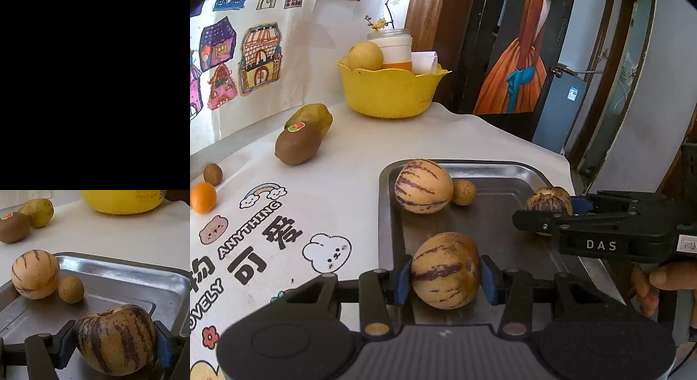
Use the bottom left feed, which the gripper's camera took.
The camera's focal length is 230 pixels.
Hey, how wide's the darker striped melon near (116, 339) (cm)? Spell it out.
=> four centimetres
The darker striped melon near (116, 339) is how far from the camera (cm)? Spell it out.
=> eleven centimetres
